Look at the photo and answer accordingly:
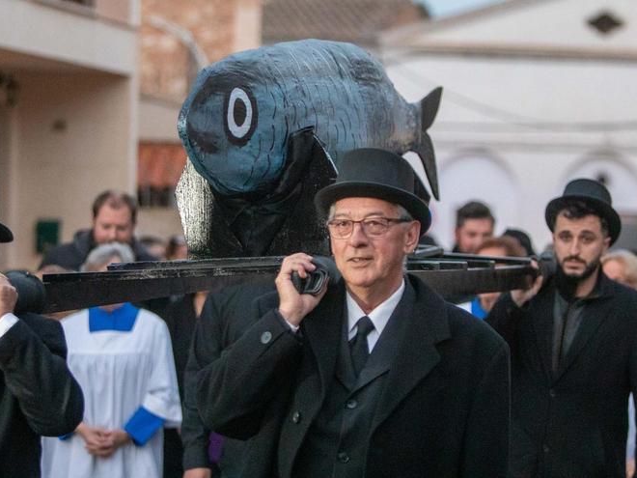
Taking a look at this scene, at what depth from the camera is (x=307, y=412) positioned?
273 inches

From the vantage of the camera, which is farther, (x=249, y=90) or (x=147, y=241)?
(x=147, y=241)

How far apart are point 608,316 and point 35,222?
20.3 meters

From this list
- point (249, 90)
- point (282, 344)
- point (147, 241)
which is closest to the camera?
point (282, 344)

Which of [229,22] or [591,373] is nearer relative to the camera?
[591,373]

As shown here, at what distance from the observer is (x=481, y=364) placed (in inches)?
285

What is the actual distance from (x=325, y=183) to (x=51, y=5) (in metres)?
18.5

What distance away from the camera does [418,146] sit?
956 cm

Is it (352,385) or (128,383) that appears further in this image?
(128,383)

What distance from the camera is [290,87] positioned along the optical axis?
828 centimetres

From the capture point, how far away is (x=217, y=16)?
172 ft

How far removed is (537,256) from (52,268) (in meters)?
4.17

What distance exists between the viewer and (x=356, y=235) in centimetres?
708

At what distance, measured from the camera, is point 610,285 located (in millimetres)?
10769

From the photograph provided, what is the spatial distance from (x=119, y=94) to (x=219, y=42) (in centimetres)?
2228

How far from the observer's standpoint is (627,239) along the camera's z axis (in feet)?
109

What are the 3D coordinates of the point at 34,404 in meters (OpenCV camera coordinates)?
(-0.95, 0.55, 7.91)

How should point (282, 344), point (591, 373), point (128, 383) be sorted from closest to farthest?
point (282, 344) < point (591, 373) < point (128, 383)

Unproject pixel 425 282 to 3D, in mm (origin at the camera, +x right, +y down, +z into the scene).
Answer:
(363, 148, 8086)

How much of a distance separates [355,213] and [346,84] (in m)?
1.51

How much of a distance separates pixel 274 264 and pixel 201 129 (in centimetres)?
70

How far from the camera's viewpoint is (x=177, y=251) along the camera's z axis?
2173 centimetres

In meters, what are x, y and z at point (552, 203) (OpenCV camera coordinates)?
(1.06, -0.16, 10.77)
